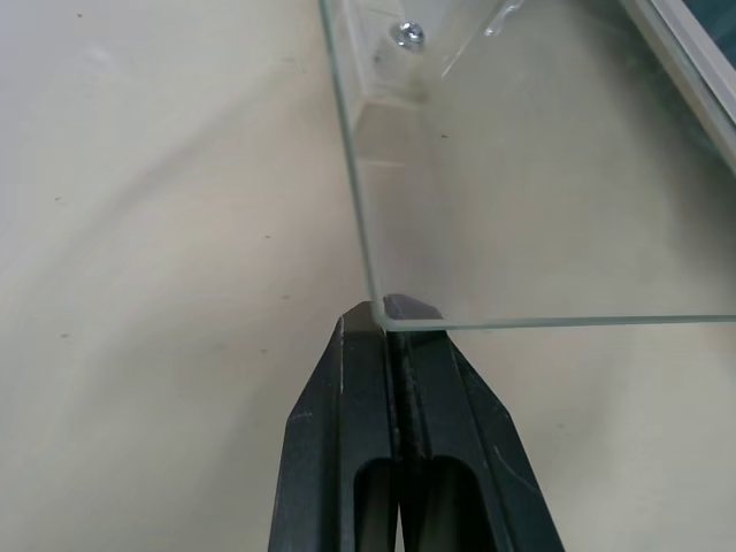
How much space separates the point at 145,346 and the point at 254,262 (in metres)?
0.034

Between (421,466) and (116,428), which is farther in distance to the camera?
(116,428)

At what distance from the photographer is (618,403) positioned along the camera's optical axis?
0.121 m

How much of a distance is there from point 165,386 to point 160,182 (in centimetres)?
6.0

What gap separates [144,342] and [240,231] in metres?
0.038

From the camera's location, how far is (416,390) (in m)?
0.066

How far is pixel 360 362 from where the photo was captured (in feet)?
0.231

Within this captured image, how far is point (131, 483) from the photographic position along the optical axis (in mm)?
96

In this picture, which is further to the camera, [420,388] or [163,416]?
[163,416]

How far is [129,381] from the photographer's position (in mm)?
105

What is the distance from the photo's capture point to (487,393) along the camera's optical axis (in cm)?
6.8

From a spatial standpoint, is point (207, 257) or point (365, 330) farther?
point (207, 257)

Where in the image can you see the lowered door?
(551, 173)

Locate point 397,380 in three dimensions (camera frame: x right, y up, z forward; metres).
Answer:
(0.006, -0.016, 0.070)

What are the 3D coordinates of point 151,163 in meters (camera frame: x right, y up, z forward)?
(-0.062, 0.033, 0.133)

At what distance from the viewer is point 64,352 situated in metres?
0.105

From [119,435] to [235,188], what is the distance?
72 millimetres

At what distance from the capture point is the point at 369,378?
68 millimetres
